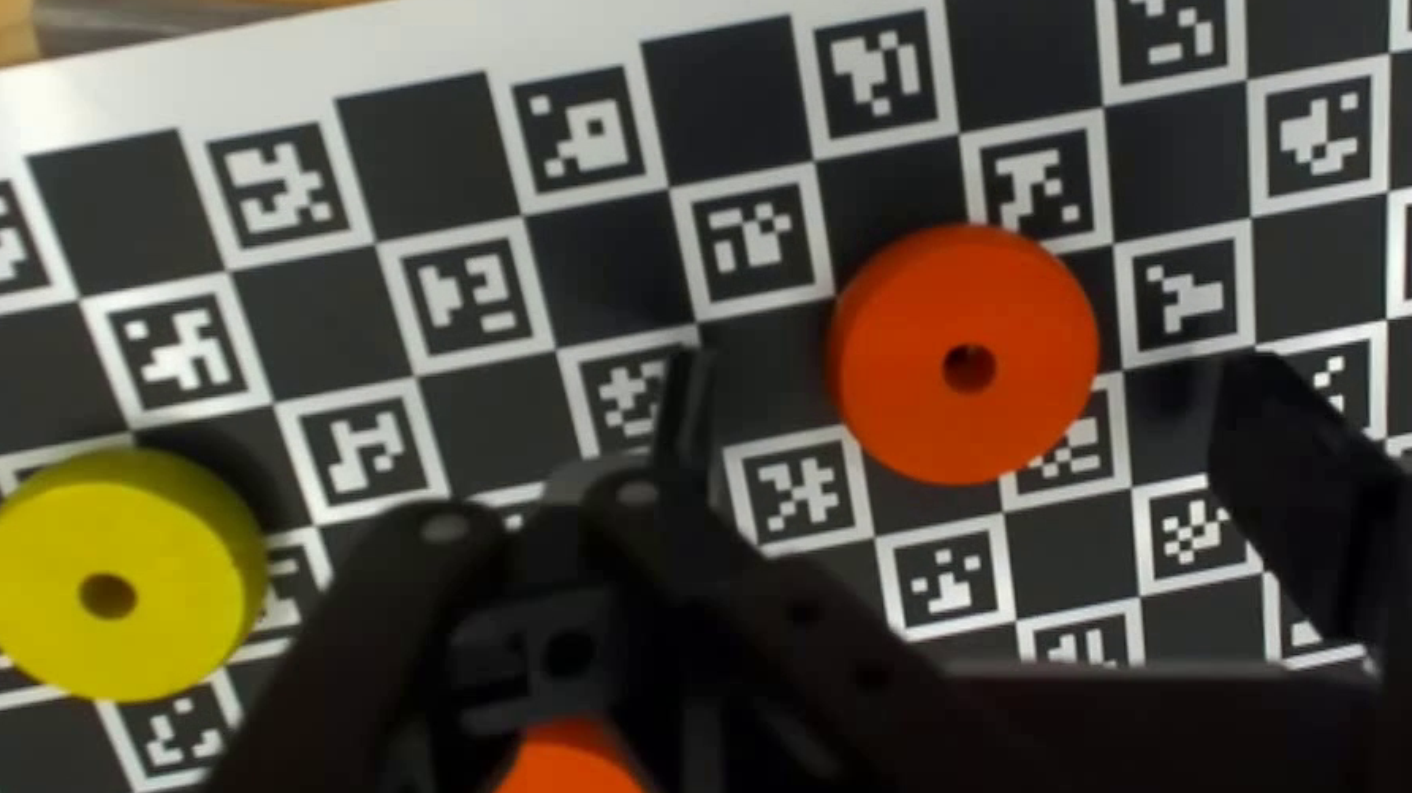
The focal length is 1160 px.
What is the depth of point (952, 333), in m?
0.15
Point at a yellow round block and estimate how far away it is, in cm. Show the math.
Pixel: (132, 526)
Opposite edges: (102, 448), (138, 703)
Apparent size = sqrt((138 - 102)^2 + (703 - 448)^2) = 258 px
Actual size ≈ 3.7 cm
Distance from the camera = focal length * actual size / apparent size = 1160 * 3.7 / 258 = 16.6 cm
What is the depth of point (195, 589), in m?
0.16
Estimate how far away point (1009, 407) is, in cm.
15.9
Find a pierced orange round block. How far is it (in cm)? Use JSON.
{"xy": [912, 336], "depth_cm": 15.5}
